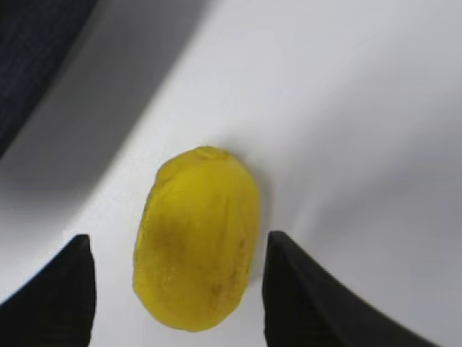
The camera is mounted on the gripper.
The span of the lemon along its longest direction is 0.068 m.
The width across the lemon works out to 0.044 m.
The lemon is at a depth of 0.152 m.
